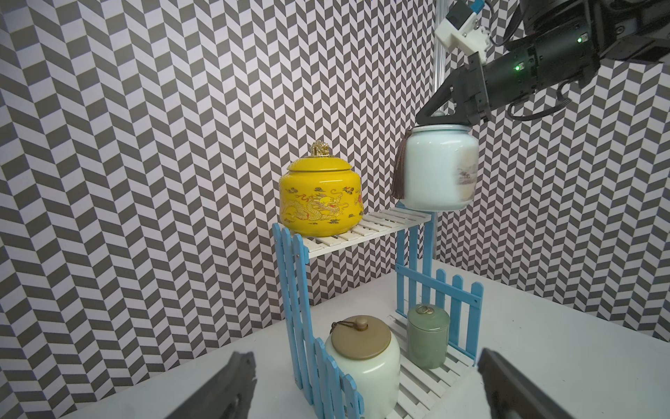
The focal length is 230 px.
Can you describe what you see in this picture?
A robot arm holds a pale canister near the top of a small blue and white two-tier rack, which has a yellow canister on top and two more canisters below, in front of patterned walls.

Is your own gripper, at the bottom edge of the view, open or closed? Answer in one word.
Open

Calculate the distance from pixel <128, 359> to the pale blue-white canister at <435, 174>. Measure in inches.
As the crow flies, pixel <128, 359> to the pale blue-white canister at <435, 174> is 26 in.

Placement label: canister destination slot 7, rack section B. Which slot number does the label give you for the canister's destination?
The label gives slot 7.

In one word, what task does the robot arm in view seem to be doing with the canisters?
Arranging

